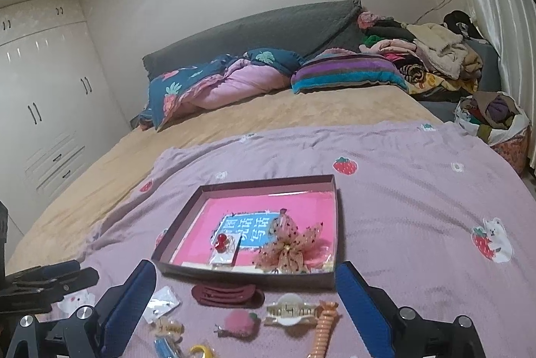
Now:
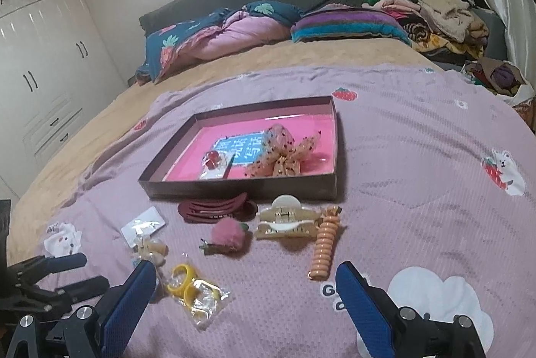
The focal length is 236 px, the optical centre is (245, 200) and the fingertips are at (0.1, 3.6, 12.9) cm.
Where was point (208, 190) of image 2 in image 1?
[218, 276]
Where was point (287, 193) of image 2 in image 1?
[291, 289]
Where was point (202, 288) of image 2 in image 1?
out of view
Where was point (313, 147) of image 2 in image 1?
[315, 239]
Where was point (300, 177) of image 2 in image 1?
[303, 274]
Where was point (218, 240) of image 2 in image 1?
[231, 328]
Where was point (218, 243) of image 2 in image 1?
[231, 330]
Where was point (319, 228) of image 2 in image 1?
[318, 320]
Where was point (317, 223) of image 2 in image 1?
[316, 312]
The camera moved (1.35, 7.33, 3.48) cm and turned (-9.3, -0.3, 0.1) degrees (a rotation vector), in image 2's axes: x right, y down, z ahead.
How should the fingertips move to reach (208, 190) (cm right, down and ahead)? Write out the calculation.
Same point in image 1: (218, 276)
Lens distortion: too large to triangulate
Depth ≈ 31.9 cm
Right of the camera = (x - centre x) · depth / focal length = (208 - 245) · 31.9 / 236 = -5.0 cm
Down from the camera = (y - centre y) · depth / focal length = (190 - 200) · 31.9 / 236 = -1.4 cm
From the fingertips = (right, down, depth) - fingertips = (-5.0, -1.4, 31.9) - (0.1, 3.6, 12.9) = (-5.1, -5.0, 19.0) cm
Is that point where the fingertips would close? no
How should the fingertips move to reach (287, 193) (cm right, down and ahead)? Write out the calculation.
Same point in image 1: (291, 289)
Lens distortion: too large to triangulate
Depth ≈ 28.4 cm
Right of the camera = (x - centre x) · depth / focal length = (287 - 245) · 28.4 / 236 = 5.1 cm
Down from the camera = (y - centre y) · depth / focal length = (193 - 200) · 28.4 / 236 = -0.8 cm
From the fingertips = (right, down, depth) - fingertips = (5.1, -0.8, 28.4) - (0.1, 3.6, 12.9) = (5.0, -4.4, 15.5) cm
Is that point where the fingertips would close? no
